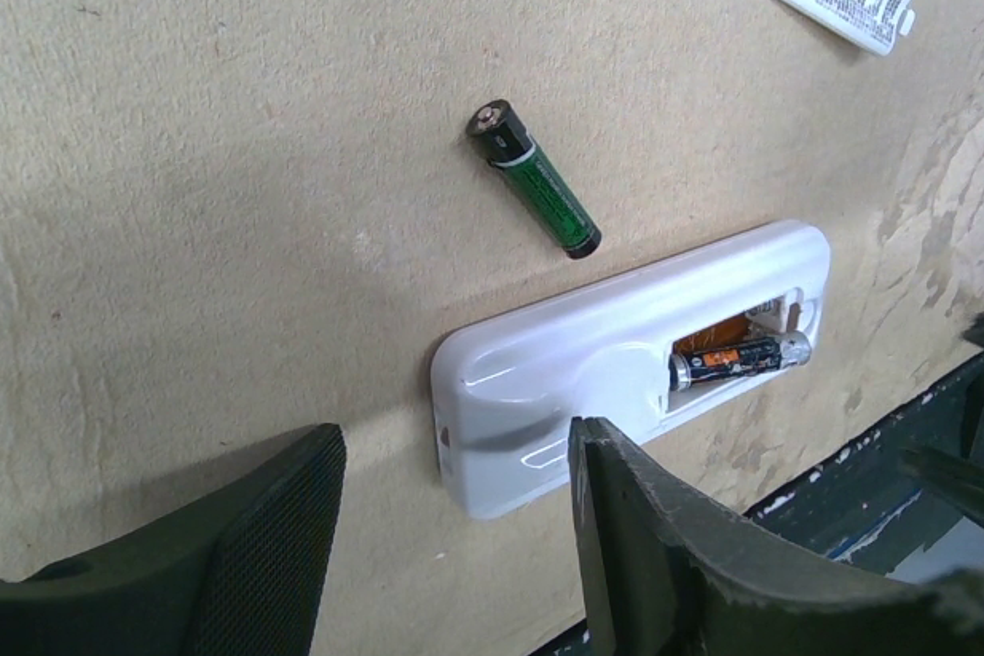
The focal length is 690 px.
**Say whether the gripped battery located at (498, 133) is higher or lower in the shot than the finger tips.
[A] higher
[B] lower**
[A]

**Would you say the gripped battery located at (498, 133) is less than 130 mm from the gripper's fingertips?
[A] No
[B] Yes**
[B]

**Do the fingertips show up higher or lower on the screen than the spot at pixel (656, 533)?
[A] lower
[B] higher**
[B]

